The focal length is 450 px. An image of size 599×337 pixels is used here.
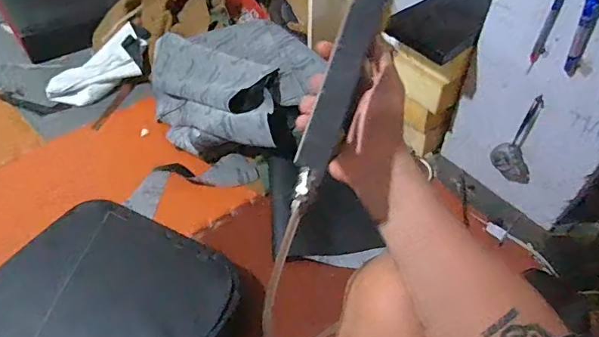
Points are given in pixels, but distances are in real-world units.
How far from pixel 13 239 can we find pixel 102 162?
259 mm

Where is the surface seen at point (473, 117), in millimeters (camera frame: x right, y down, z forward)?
(394, -114, 1012)

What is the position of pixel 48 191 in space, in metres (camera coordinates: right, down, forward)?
(-0.599, 0.056, 1.106)

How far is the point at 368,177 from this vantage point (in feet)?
1.38

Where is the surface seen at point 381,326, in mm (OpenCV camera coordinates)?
(80, 152, 433)

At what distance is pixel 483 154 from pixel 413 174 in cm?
71.2

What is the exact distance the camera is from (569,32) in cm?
75.5

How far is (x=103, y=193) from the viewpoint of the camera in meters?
1.09

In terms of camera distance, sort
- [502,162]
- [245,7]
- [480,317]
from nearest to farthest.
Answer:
[480,317] < [502,162] < [245,7]

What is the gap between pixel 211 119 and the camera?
1029 millimetres

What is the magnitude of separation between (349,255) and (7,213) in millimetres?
787

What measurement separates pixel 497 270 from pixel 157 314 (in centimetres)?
59.3

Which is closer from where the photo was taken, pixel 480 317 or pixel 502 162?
pixel 480 317

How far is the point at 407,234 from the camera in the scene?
409 millimetres

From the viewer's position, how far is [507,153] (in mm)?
948

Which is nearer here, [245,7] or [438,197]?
[438,197]

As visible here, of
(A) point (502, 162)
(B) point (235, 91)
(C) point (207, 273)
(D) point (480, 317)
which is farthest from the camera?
(B) point (235, 91)

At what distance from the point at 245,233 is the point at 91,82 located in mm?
638

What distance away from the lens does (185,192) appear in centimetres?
108.4

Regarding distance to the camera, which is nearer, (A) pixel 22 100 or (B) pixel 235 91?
(B) pixel 235 91

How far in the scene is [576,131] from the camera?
83.8 centimetres

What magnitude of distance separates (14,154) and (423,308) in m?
1.13

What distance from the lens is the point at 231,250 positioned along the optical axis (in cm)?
102.4
